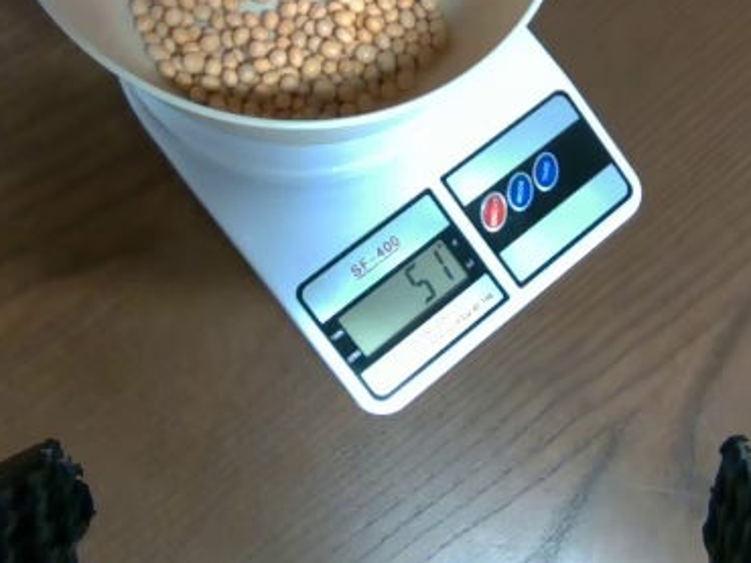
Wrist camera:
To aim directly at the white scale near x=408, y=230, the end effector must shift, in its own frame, down.
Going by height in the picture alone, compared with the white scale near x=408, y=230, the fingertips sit lower.
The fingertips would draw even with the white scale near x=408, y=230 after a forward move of 16.8 centimetres.
